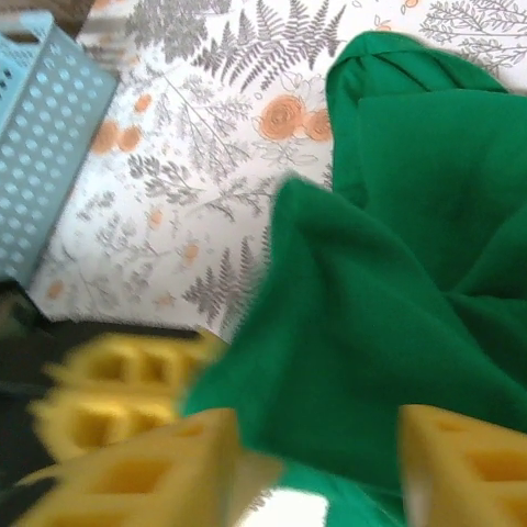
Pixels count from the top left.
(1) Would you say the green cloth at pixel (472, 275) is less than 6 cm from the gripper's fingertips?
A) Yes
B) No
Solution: B
